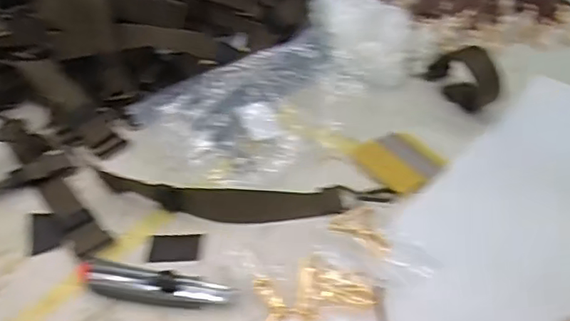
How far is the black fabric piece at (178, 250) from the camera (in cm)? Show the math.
Endpoints: (150, 249), (199, 248)
True size ≈ 4.9 cm
Size in the image = √((199 − 150)² + (249 − 248)²) = 49 px
Focal length ≈ 570 px
Depth = focal length × true size ÷ size in the image = 570 × 4.9 ÷ 49 = 57.0 cm
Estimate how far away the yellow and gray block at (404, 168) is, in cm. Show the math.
Endpoints: (360, 143), (422, 187)
True size ≈ 8.6 cm
Size in the image = √((422 − 360)² + (187 − 143)²) = 76 px
Depth = focal length × true size ÷ size in the image = 570 × 8.6 ÷ 76 = 64.5 cm
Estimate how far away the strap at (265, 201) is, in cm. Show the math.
Endpoints: (102, 179), (395, 197)
True size ≈ 30.5 cm
Size in the image = √((395 − 102)² + (197 − 179)²) = 294 px
Depth = focal length × true size ÷ size in the image = 570 × 30.5 ÷ 294 = 59.1 cm
